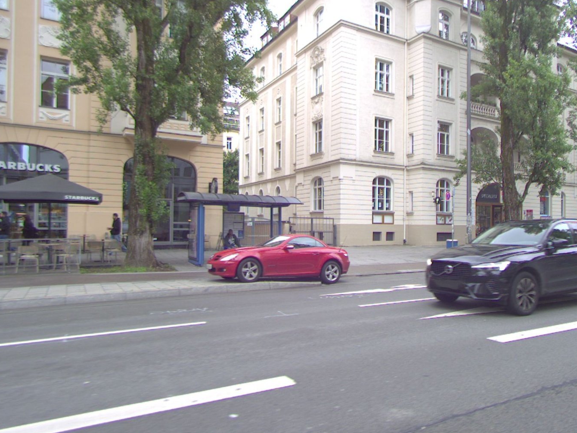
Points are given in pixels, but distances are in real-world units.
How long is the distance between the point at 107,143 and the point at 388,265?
14806 mm

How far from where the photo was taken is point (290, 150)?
36.0 metres

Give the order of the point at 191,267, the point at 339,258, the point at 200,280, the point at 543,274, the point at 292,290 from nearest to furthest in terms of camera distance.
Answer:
the point at 543,274 < the point at 200,280 < the point at 292,290 < the point at 339,258 < the point at 191,267

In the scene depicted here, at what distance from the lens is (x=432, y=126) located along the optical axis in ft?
95.9

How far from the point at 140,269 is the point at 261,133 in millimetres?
30202

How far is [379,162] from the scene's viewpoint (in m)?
28.7

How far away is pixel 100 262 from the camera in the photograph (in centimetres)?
1511

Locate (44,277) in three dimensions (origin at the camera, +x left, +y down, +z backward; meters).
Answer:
(6.02, 1.45, -10.92)

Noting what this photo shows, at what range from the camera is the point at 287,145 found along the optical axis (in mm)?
36388

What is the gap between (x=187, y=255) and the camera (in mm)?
16344

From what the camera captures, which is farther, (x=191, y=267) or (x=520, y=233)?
(x=191, y=267)

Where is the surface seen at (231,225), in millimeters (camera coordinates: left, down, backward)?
(2327, 370, -17634)

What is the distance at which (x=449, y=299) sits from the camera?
8065mm

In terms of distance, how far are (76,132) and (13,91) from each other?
285 centimetres

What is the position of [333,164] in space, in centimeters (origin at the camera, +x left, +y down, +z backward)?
(-299, -325, -2772)

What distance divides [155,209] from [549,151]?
2158 centimetres

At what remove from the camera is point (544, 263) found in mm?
7356

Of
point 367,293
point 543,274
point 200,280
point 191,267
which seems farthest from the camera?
point 191,267

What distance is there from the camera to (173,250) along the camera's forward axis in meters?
19.5

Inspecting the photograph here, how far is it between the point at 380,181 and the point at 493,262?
873 inches

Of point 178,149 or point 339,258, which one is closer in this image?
point 339,258

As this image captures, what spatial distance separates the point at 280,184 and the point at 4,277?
27933 mm
